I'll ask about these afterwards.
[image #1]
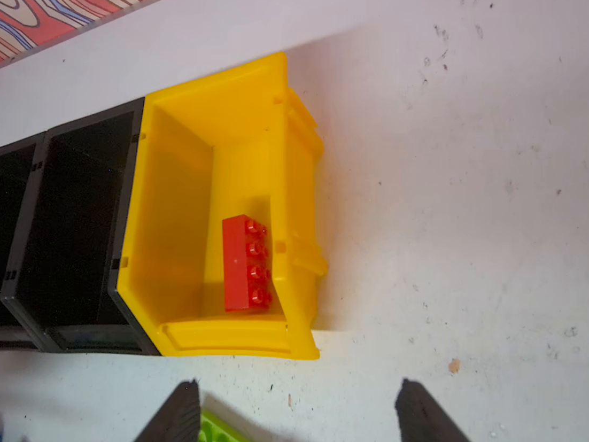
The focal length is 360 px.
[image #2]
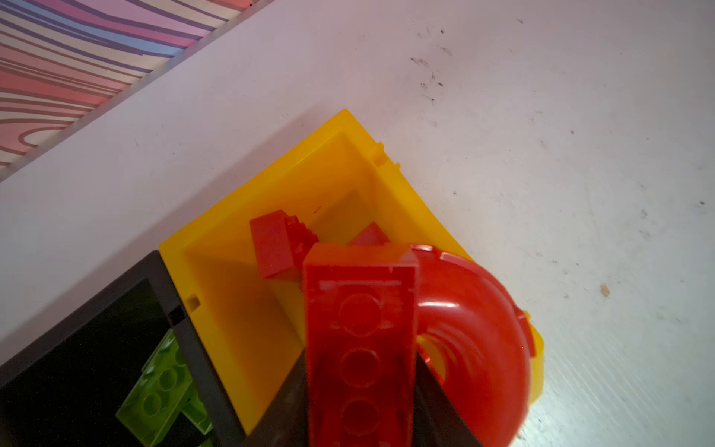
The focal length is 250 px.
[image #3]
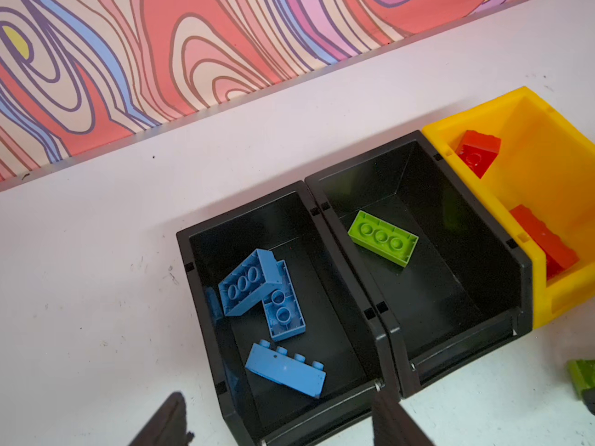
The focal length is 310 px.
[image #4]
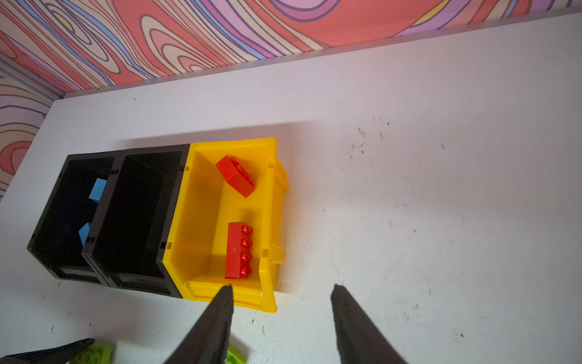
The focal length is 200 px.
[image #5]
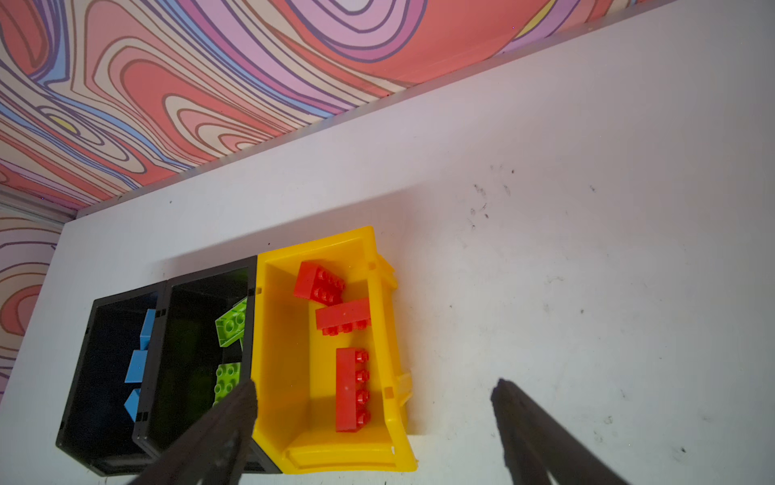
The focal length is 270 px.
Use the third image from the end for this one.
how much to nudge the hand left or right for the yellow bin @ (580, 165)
Right by 273 mm
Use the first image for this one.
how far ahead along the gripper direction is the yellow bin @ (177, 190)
About 202 mm
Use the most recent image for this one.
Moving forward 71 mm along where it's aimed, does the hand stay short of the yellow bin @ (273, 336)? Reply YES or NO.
YES
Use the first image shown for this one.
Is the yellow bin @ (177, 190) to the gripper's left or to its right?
Left
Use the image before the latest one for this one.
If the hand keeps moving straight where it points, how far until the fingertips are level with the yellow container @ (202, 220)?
About 162 mm
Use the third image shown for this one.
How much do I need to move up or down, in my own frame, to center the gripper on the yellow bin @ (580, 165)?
Up by 16 mm
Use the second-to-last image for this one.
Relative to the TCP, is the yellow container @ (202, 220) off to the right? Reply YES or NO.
NO
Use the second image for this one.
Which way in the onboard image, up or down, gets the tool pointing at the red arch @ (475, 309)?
Up
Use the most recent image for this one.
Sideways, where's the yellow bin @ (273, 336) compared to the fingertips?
Left by 87 mm
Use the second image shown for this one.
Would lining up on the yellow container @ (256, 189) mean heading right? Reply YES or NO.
NO
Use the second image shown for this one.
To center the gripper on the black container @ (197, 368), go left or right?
Left
